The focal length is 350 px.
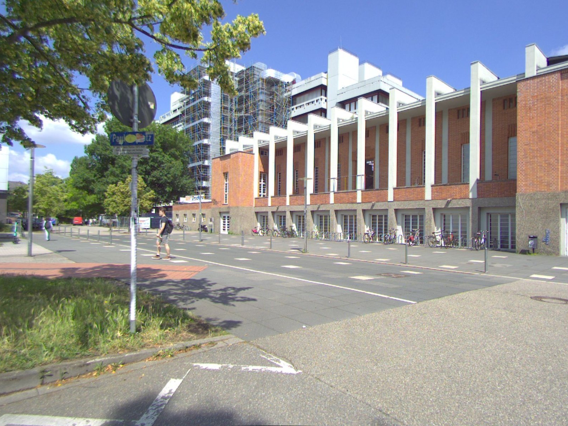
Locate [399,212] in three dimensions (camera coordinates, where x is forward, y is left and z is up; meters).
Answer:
(26.96, -8.82, 0.07)

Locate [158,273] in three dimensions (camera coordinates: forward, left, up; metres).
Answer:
(8.72, 3.16, -1.46)

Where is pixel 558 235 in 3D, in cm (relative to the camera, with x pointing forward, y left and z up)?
(1785, -1381, -109)

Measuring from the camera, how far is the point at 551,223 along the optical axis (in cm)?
1784

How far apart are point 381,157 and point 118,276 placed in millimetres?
26364

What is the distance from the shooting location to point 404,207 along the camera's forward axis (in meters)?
26.6

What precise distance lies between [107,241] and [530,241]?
23391 mm

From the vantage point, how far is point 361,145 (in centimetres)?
2941

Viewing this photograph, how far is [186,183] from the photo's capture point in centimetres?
6389

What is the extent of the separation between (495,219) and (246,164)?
25.5m

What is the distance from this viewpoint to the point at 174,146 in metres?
68.6

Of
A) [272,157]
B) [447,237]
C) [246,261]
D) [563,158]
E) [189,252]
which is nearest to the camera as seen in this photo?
[246,261]

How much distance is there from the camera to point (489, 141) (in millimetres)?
24261

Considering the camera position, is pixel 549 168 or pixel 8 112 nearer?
pixel 8 112

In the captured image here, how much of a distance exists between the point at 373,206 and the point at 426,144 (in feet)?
20.6

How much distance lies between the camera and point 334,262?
1320cm

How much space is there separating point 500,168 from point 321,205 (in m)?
14.1

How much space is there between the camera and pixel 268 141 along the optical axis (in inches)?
1500

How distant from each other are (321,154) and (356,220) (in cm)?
944

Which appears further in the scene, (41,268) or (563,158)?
(563,158)

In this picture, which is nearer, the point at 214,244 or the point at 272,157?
the point at 214,244

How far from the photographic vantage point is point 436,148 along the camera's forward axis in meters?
26.9

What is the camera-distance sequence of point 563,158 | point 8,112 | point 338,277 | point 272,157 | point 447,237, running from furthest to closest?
point 272,157, point 447,237, point 563,158, point 338,277, point 8,112
